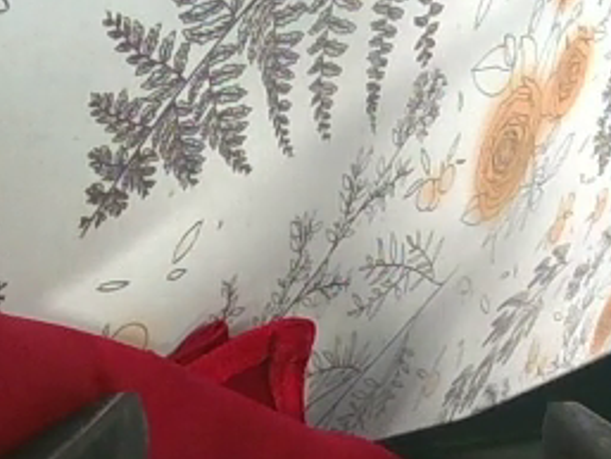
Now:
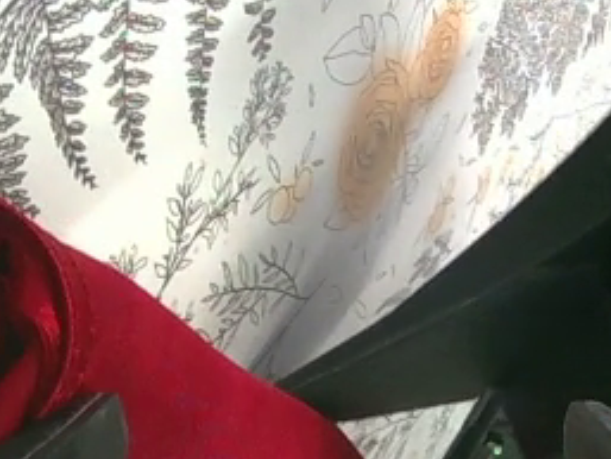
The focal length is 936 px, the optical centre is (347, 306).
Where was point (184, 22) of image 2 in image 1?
[369, 28]
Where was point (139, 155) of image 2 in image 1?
[325, 134]
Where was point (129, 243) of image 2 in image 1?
[311, 208]
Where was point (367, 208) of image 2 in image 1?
[497, 209]
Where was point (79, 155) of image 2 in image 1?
[284, 128]
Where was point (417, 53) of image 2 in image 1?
[549, 74]
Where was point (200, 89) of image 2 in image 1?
[376, 84]
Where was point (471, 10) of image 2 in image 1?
[600, 39]
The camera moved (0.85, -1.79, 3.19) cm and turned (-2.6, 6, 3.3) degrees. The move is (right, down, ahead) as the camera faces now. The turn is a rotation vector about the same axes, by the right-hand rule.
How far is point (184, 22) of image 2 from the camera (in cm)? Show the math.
Match in image 1: (369, 28)
Lens distortion: small
Corrected for the turn = (369, 28) rotated by (2.6, -6, -3.3) degrees = (253, -18)
Shift in x = 253 − 184 = 69 px
Pixels from centre = 253 − 347 = -94 px
Depth = (focal length × move right − pixels from centre × move ahead) / shift = (936 × 0.85 − (-94) × 3.19) / 69 = (795.6 − (-299.86)) / 69 = 1095.46 / 69 = 15.9 cm
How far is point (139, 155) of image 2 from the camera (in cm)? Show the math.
Match in image 1: (325, 134)
Lens distortion: small
Corrected for the turn = (325, 134) rotated by (2.6, -6, -3.3) degrees = (214, 92)
Shift in x = 214 − 139 = 75 px
Pixels from centre = 214 − 347 = -133 px
Depth = (focal length × move right − pixels from centre × move ahead) / shift = (936 × 0.85 − (-133) × 3.19) / 75 = (795.6 − (-424.27)) / 75 = 1219.87 / 75 = 16.3 cm
